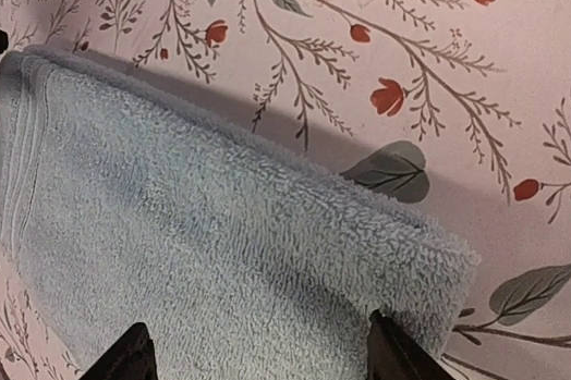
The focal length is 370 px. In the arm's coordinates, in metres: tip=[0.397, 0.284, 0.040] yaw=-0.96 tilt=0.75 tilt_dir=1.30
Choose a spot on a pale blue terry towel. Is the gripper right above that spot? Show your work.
Pale blue terry towel: at (137, 209)
Going straight down, the gripper lands at: (289, 321)
Gap right in the image: about -0.069 m
Gap up in the image: about 0.035 m
Image right, in the arm's axes = (cos(yaw), sin(yaw)) = (cos(-0.96), sin(-0.96)) = (0.574, -0.819)
Image up, in the arm's axes = (-sin(yaw), cos(yaw)) = (0.819, 0.574)
Move = gap right * image right + gap up * image up = -0.069 * (0.574, -0.819) + 0.035 * (0.819, 0.574) = (-0.011, 0.077) m
Goal = tip + move = (0.397, 0.284) + (-0.011, 0.077) = (0.386, 0.361) m
Length of the move = sqrt((-0.011)^2 + 0.077^2) = 0.078 m
Lined up (within 0.02 m)? 0.078 >= 0.02, so no
